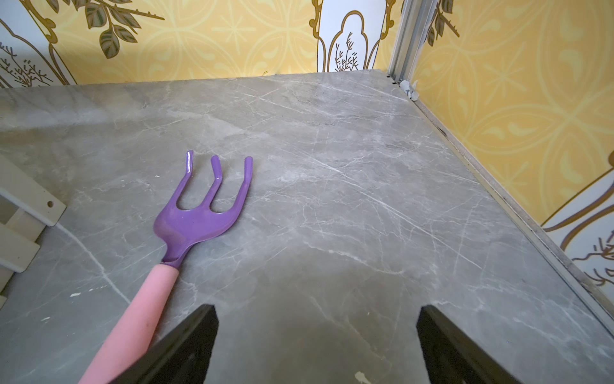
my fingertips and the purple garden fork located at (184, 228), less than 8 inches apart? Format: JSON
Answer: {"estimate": true}
